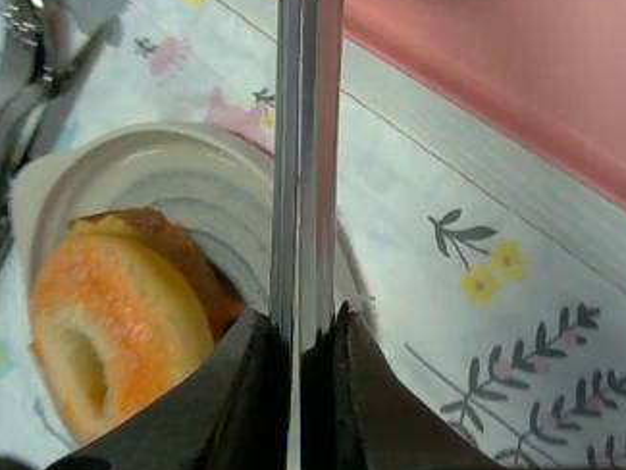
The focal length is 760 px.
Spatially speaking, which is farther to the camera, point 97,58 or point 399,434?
point 97,58

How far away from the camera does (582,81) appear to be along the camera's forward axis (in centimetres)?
24.1

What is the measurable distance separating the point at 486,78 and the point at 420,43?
0.028 metres

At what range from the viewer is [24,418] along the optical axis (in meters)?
0.438

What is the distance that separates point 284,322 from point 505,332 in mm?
165

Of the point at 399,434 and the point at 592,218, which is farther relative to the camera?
the point at 592,218

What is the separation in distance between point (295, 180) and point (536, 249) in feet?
0.511

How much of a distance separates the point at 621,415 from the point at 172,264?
0.573 ft

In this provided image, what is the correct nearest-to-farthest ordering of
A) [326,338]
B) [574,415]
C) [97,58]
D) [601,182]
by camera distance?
[326,338]
[601,182]
[574,415]
[97,58]

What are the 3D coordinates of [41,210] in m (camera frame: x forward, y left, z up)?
(0.363, 0.129, 0.011)

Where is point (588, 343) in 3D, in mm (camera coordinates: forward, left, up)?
(256, -95, -37)

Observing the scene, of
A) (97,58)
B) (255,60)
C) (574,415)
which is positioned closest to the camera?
(574,415)

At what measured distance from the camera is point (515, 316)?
268 millimetres

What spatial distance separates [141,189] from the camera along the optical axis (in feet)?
1.134

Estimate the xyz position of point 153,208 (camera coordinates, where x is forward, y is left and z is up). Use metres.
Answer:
(0.340, 0.071, 0.012)

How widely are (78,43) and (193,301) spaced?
0.153 meters

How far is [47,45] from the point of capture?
0.368 metres

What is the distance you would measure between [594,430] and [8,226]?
311 mm

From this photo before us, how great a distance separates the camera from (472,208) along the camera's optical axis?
27.1 cm

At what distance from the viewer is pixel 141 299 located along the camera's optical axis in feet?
0.923

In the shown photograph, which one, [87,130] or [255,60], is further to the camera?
[87,130]

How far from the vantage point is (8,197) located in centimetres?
40.3

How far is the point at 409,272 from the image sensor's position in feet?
0.943
